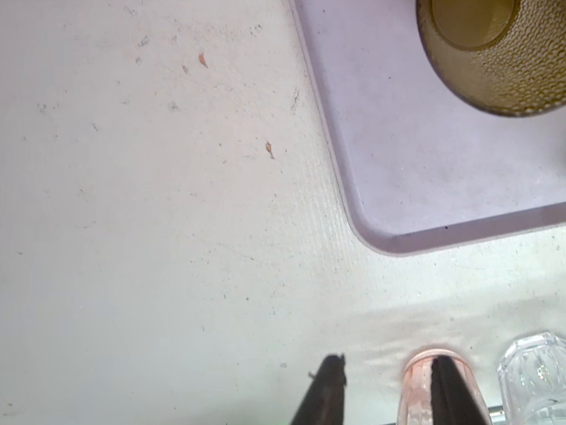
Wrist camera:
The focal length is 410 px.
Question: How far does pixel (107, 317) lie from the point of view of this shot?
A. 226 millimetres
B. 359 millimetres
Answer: B.

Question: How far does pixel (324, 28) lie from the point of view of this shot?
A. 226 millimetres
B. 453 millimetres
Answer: A.

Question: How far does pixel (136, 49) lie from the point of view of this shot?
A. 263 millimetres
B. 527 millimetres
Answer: A.

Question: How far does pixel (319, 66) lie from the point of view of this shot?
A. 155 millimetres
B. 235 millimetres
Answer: B.

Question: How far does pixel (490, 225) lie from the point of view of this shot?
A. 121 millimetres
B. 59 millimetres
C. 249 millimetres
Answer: C.

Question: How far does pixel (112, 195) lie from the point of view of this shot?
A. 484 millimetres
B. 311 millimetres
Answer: B.

